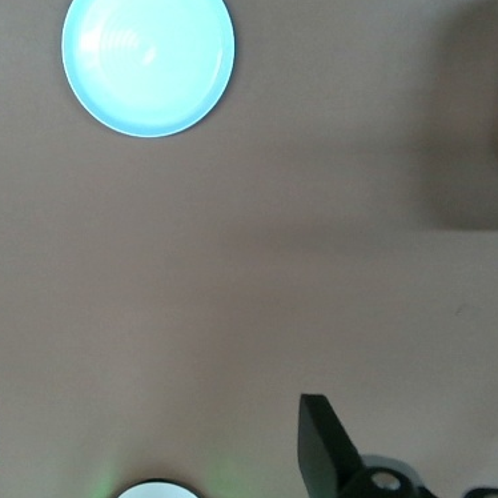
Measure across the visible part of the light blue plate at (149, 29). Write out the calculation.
Actual span ~ 18.4 cm
Opposite edges: (63, 46), (233, 46)
Span in the image = 233 - 63 = 170 px
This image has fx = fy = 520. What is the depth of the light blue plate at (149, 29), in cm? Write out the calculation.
Depth = focal length * actual span / span in the image = 520 * 18.4 / 170 = 56.3 cm
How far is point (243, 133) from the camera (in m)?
0.589
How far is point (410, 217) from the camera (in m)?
0.609
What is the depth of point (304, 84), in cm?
57.2
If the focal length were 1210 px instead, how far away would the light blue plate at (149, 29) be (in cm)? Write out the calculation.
Depth = focal length * actual span / span in the image = 1210 * 18.4 / 170 = 131.0 cm
